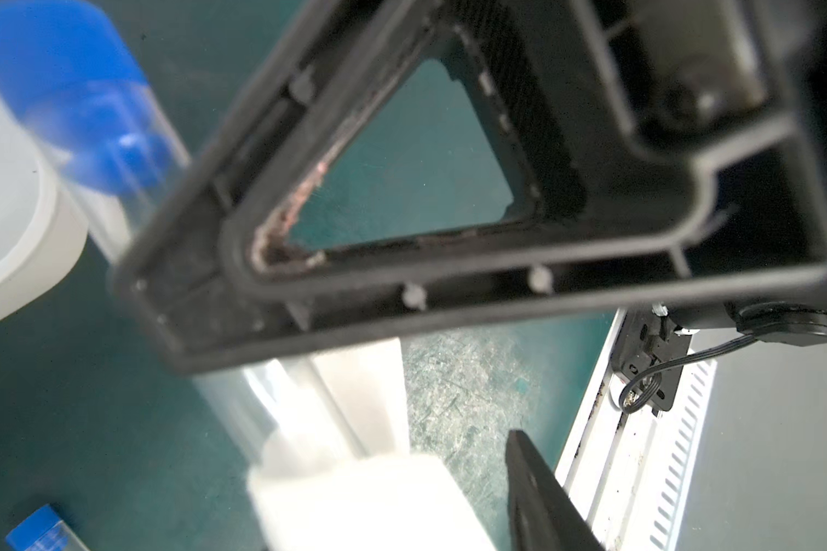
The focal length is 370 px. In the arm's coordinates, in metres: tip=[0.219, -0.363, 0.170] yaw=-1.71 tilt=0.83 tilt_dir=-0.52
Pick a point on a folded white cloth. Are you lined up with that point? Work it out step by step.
Folded white cloth: at (368, 512)
Spot straight below the gripper: (339, 403)
Offset right in the image ≈ -0.025 m, ignoring height (the point only appears right of the landing spot because of the viewpoint)
Offset up in the image ≈ 0.003 m
Image right, in the arm's axes = (cos(yaw), sin(yaw)) = (cos(-1.71), sin(-1.71)) = (-0.139, -0.990)
Image up, in the arm's axes = (-sin(yaw), cos(yaw)) = (0.990, -0.139)
Move = offset right · image right + offset up · image up = -0.025 · (-0.139, -0.990) + 0.003 · (0.990, -0.139) = (0.006, 0.024) m
New position = tip + move = (0.219, -0.363) + (0.006, 0.024) = (0.225, -0.339) m
Distance to move = √(0.006² + 0.024²) = 0.025 m
Lined up (within 0.02 m)? 0.025 ≥ 0.02, so no
